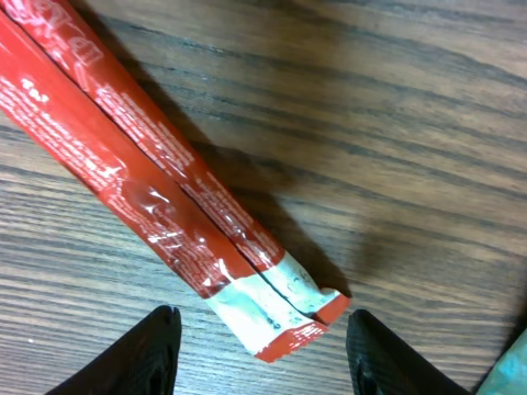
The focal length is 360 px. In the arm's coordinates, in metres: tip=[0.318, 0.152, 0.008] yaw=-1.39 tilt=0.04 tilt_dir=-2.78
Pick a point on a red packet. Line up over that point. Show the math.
Red packet: at (137, 175)
Going straight down, the gripper lands at: (265, 313)
Gap right in the picture ≈ -0.030 m
Gap up in the picture ≈ 0.040 m
Picture right, in the arm's axes = (cos(yaw), sin(yaw)) = (cos(-1.39), sin(-1.39)) = (0.180, -0.984)
Picture up, in the arm's axes = (-sin(yaw), cos(yaw)) = (0.984, 0.180)
Move = gap right × picture right + gap up × picture up = -0.030 × (0.180, -0.984) + 0.040 × (0.984, 0.180) = (0.034, 0.037) m
Goal = tip + move = (0.318, 0.152) + (0.034, 0.037) = (0.352, 0.189) m
Distance to move = √(0.034² + 0.037²) = 0.050 m
Lined up before the move (within 0.02 m)? 0.050 ≥ 0.02, so no
